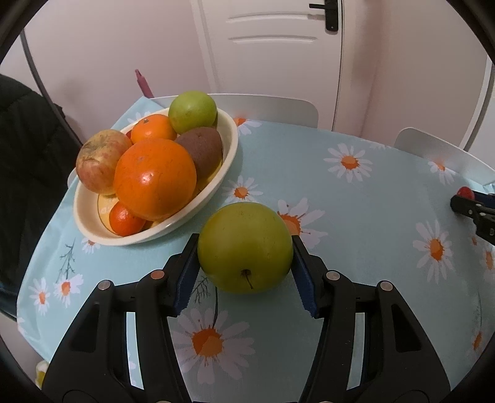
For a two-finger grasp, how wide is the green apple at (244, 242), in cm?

5.0 cm

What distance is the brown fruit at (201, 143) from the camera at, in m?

0.158 m

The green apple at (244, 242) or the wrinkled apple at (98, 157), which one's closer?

the green apple

